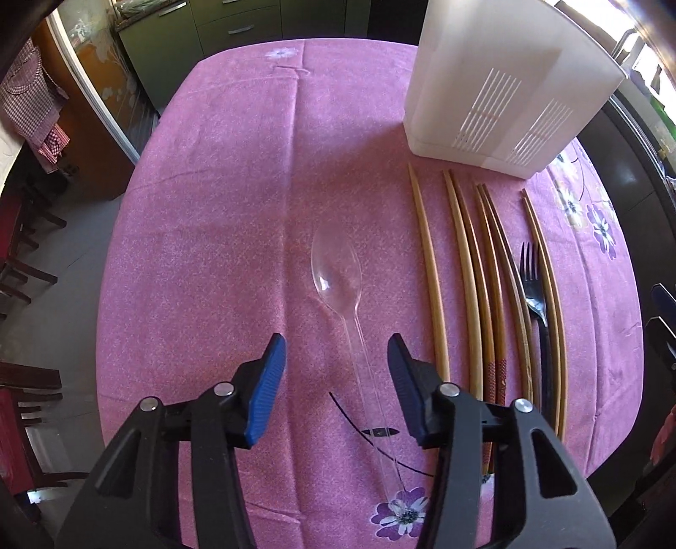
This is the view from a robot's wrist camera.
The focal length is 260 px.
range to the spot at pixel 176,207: 6.4 inches
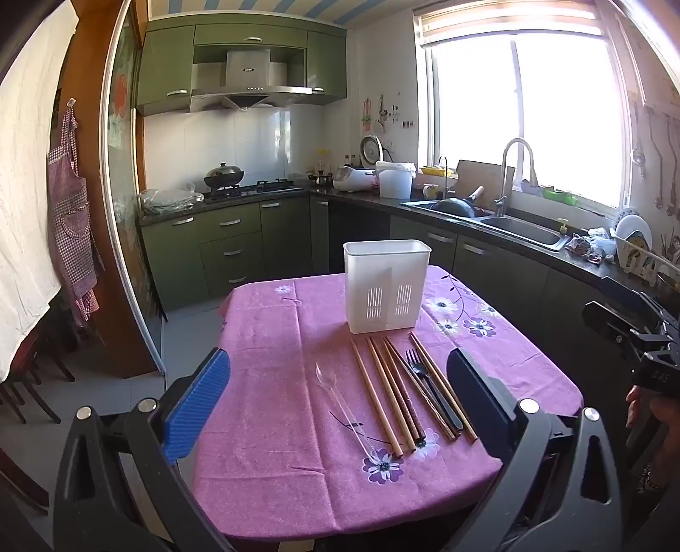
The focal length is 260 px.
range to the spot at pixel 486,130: 49.3 inches
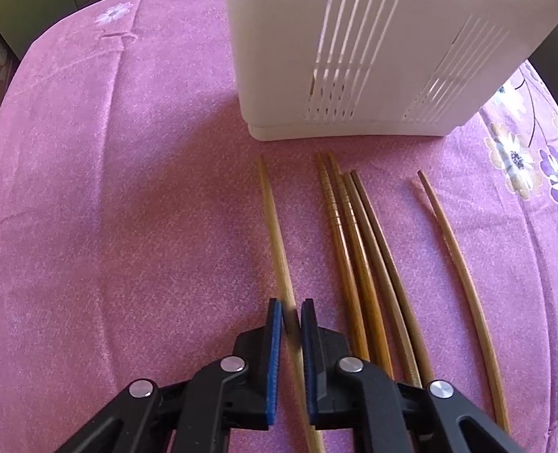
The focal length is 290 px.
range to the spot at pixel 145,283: 5.2 inches
